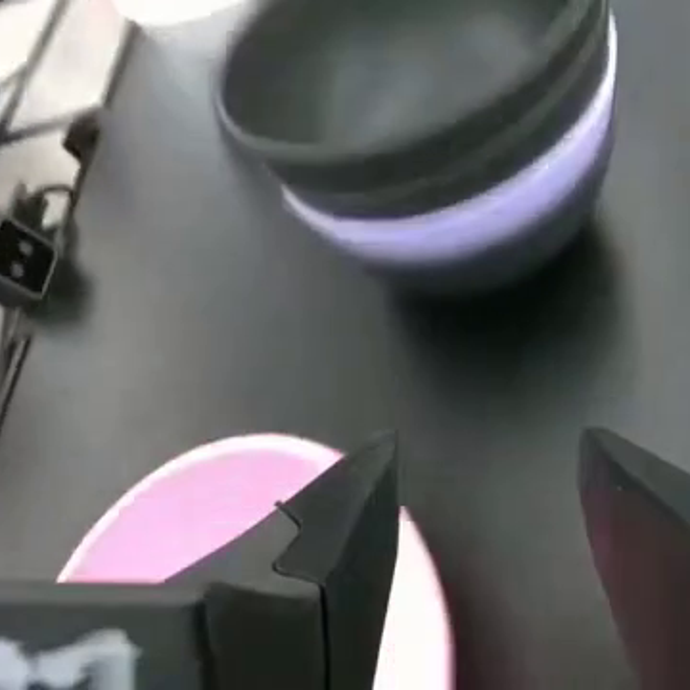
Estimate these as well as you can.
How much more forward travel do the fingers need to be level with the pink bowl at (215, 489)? ~110 mm
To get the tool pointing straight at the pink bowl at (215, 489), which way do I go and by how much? Left by 94 mm / down by 82 mm
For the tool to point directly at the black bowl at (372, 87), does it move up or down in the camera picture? Up
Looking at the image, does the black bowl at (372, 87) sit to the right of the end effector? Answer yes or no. No
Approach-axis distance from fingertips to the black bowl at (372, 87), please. ~221 mm
